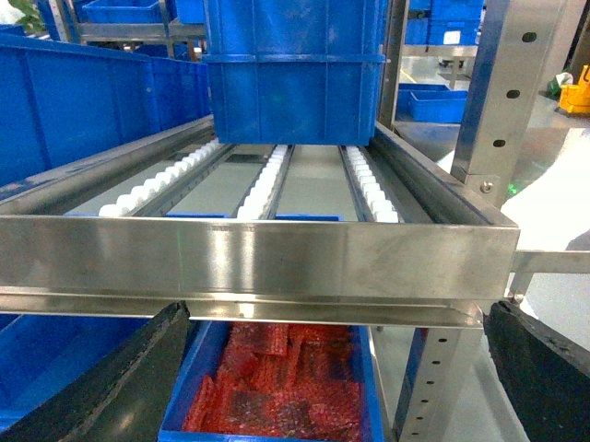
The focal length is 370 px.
The actual distance between the spot at pixel (151, 374) and the spot at pixel (315, 417) is close to sixty-five centimetres.
As the crow flies, the spot at pixel (277, 263) to the spot at pixel (129, 180) is thirty-seven centimetres.
Looking through the camera, the spot at pixel (151, 374) is about eight centimetres away.
Along the camera's viewing axis, the spot at pixel (315, 417) is sixty-five centimetres out.
Looking through the camera, the spot at pixel (277, 263) is about thirty centimetres away.
The spot at pixel (268, 210) has a depth from the camera of forty-two centimetres.
